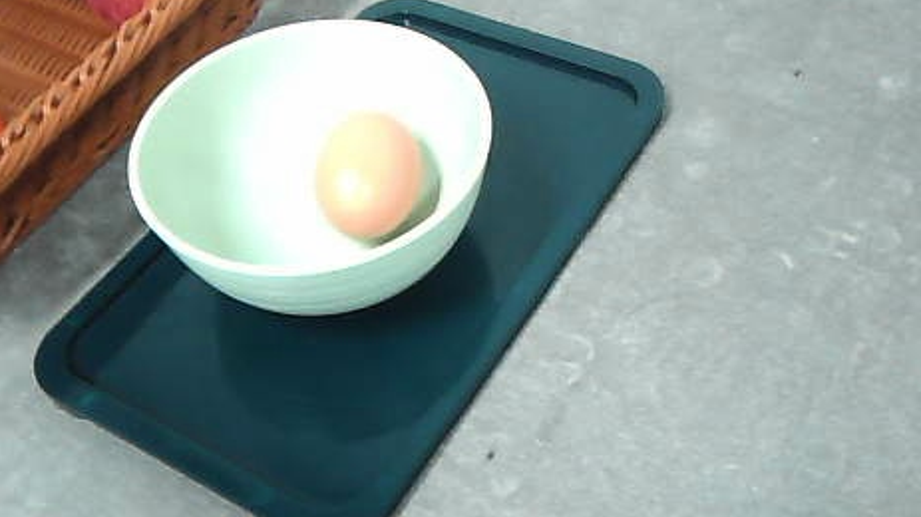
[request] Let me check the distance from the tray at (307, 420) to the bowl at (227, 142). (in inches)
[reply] Around 4.9 inches
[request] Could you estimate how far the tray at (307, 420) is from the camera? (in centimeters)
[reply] Around 33.5 centimeters
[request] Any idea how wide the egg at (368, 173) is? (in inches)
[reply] Around 1.6 inches
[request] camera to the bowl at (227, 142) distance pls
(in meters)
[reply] Around 0.370 meters
